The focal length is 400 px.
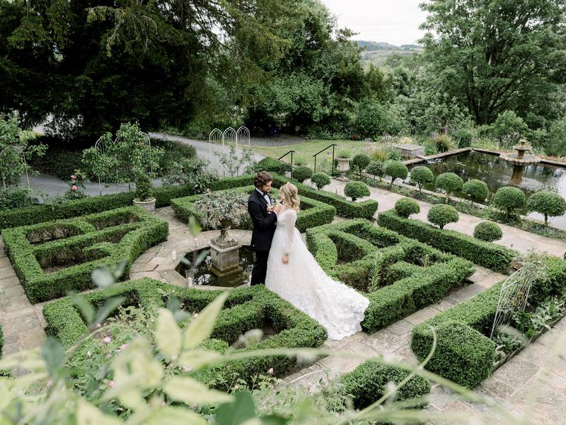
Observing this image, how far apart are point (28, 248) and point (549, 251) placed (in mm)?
10372

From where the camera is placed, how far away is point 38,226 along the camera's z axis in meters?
8.22

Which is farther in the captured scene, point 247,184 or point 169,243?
point 247,184

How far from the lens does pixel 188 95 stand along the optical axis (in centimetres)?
1425

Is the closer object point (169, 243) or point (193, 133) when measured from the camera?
point (169, 243)

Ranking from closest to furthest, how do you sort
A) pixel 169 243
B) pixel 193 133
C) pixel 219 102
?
pixel 169 243 < pixel 219 102 < pixel 193 133

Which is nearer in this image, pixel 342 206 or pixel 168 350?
pixel 168 350

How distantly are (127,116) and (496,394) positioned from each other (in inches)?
508

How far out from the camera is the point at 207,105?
15.0 m

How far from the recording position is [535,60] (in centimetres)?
2113

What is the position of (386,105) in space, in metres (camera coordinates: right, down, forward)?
(6.40, -6.63, 25.03)

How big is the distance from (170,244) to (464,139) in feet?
54.6

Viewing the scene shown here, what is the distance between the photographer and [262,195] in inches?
234

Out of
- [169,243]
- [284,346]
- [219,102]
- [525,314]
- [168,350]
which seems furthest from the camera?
[219,102]

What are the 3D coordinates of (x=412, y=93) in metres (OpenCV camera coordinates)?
(9.43, -8.69, 29.53)

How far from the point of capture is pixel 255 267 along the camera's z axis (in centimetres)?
633

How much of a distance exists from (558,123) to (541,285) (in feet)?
61.1

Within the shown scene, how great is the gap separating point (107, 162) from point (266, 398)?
892 centimetres

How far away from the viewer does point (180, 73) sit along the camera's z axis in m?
14.3

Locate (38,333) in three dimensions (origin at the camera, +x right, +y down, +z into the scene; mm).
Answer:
(-3413, 1687, 5556)

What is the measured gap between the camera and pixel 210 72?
594 inches

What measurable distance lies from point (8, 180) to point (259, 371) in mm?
7987

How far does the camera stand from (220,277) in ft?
24.2
